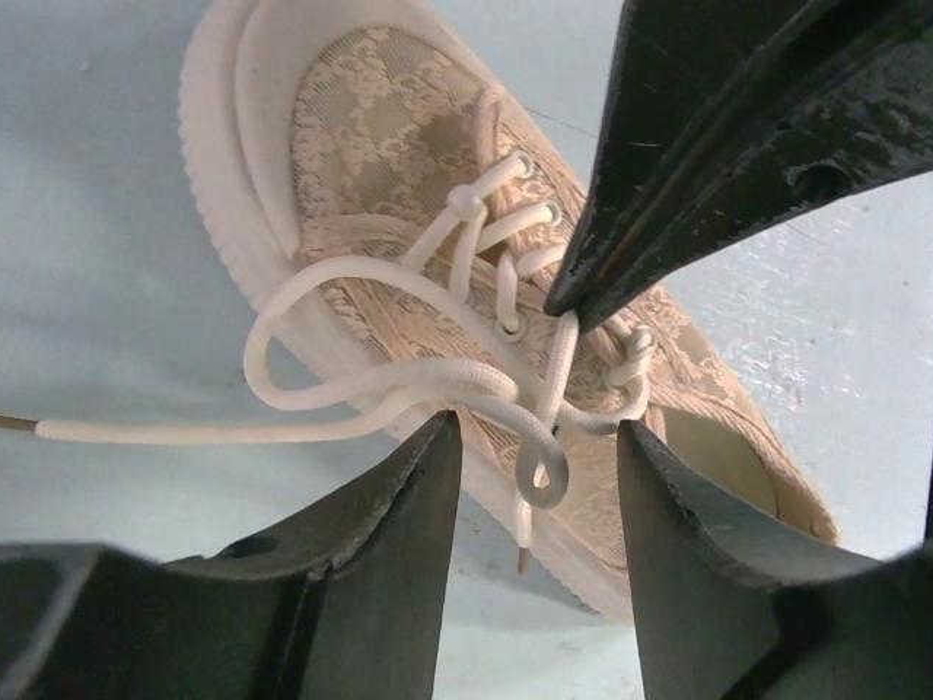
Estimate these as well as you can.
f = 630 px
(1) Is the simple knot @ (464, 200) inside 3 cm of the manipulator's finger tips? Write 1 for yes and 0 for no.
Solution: 0
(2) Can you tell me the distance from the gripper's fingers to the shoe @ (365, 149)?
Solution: 8.2 cm.
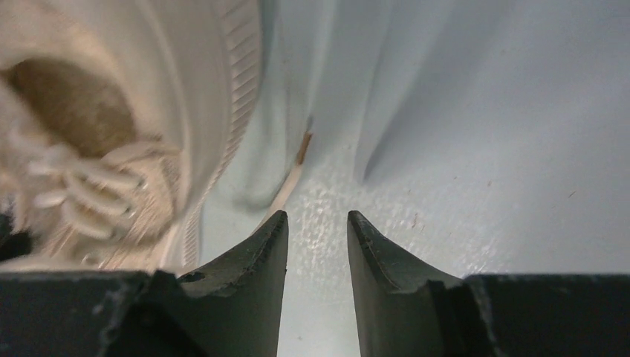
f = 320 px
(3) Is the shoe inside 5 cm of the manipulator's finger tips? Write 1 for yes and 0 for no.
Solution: 0
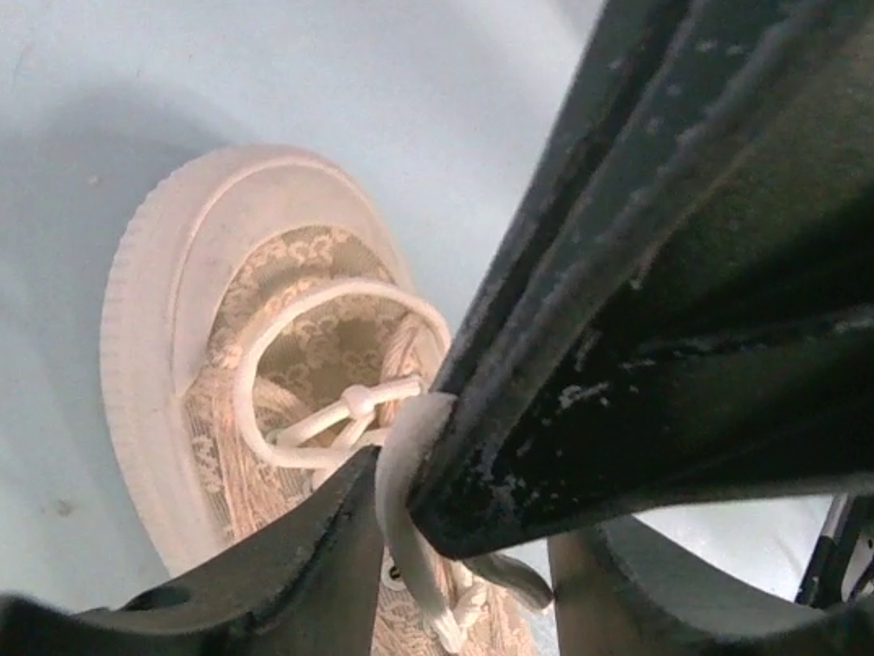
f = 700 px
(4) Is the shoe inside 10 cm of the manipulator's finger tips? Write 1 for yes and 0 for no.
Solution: 1
